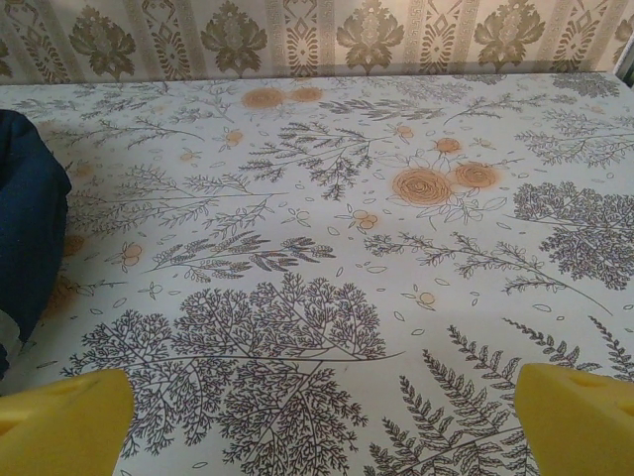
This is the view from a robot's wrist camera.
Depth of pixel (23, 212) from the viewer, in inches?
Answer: It's about 7 inches away.
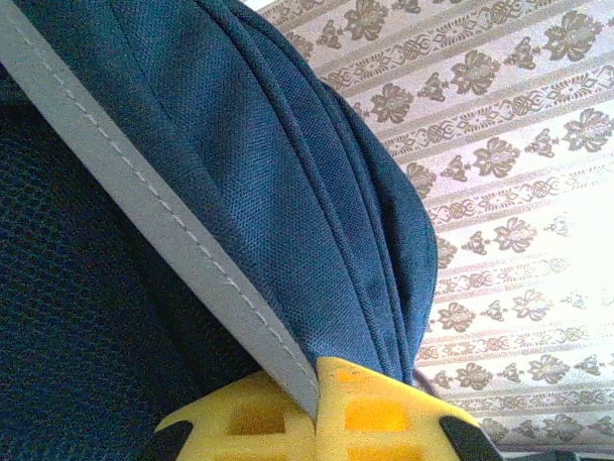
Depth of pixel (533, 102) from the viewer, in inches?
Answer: It's about 24 inches away.
